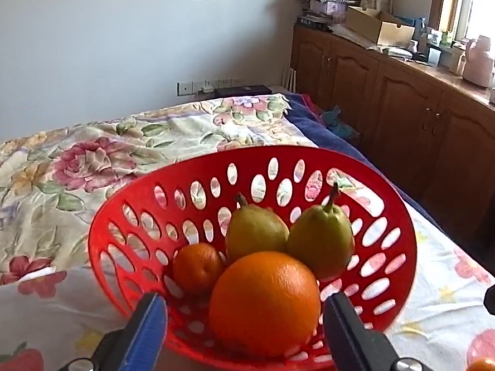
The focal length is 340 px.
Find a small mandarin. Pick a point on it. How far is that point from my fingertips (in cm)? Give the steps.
Where the fingertips would meet: at (245, 302), depth ≈ 13.1 cm
Small mandarin: at (198, 267), depth ≈ 28.2 cm
Forward = object depth − fingertip depth = 28.2 − 13.1 = 15.1 cm
Right of the fingertips ≈ -3.9 cm
Down from the fingertips ≈ 1.1 cm
Straight-line distance = √(forward² + right² + down²) = √(15.1² + (-3.9)² + 1.1²) = 15.6 cm
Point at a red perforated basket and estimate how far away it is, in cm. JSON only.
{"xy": [126, 233], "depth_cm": 26.4}
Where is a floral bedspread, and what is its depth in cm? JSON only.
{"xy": [69, 171], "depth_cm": 92.4}
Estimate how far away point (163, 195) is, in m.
0.319
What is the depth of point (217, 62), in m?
1.964
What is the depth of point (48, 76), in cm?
156.3
